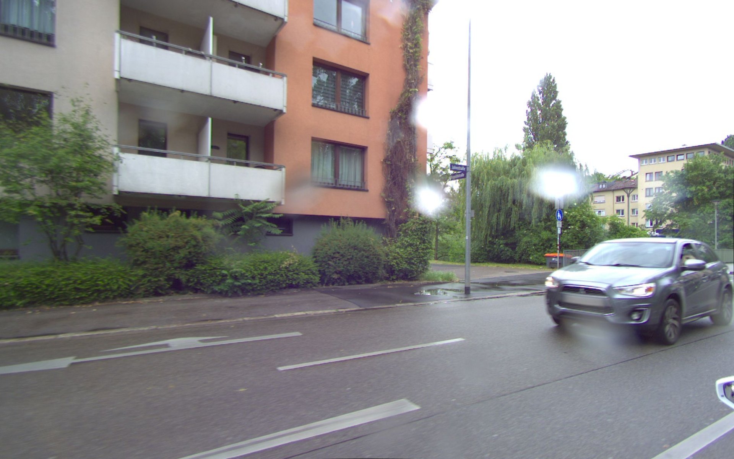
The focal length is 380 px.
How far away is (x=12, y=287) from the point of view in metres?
7.81

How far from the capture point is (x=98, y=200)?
9902 mm

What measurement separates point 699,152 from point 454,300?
70.5 metres

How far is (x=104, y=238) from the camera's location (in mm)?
10307

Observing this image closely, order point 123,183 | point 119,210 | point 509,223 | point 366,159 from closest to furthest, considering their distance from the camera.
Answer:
point 123,183
point 119,210
point 366,159
point 509,223

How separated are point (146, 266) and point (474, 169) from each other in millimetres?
21866

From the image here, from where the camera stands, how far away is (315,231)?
484 inches

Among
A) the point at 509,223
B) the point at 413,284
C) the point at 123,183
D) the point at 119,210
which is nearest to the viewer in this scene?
the point at 123,183

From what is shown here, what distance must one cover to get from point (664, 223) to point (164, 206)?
69778mm

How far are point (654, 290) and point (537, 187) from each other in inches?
726

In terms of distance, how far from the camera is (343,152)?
14.6 m

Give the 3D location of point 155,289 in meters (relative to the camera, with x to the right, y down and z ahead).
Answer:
(-5.43, 1.39, 9.54)

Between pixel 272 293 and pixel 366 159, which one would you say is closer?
pixel 272 293

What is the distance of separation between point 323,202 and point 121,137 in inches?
250

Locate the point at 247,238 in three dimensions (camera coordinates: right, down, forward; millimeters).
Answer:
(-3647, 165, 11264)

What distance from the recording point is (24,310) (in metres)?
7.77

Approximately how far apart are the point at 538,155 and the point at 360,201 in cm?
1600

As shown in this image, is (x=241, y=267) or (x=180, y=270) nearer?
(x=180, y=270)

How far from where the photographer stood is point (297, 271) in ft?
36.4

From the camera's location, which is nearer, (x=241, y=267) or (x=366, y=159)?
(x=241, y=267)

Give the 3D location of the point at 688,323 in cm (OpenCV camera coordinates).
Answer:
(589, 161, 695)

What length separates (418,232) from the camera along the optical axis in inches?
525

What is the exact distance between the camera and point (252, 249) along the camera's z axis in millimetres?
12482
